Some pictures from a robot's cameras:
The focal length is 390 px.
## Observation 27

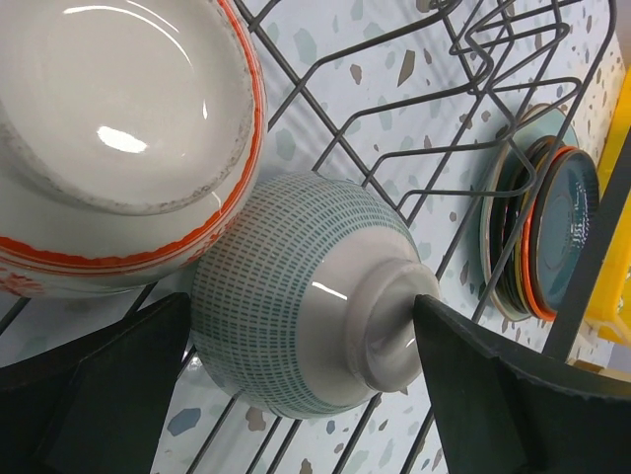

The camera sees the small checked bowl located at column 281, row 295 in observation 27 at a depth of 0.122 m.
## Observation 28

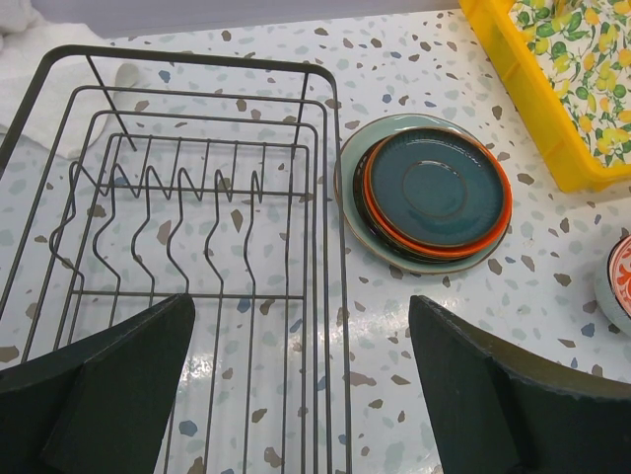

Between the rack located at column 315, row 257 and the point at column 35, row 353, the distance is 0.264 m.
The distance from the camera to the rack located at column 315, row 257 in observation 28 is 0.395 m.
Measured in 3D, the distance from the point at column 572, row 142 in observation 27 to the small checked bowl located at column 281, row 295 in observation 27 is 0.375 m.
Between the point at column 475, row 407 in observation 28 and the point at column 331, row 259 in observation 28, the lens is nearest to the point at column 475, row 407 in observation 28.
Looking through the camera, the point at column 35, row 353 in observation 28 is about 0.333 m away.
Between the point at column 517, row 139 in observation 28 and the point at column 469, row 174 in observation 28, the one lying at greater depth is the point at column 517, row 139 in observation 28.
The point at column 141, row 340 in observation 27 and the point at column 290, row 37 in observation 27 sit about 0.154 m from each other.
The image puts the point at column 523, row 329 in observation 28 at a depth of 0.388 m.
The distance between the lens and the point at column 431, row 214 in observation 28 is 0.380 m.
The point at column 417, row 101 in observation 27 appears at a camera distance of 0.243 m.
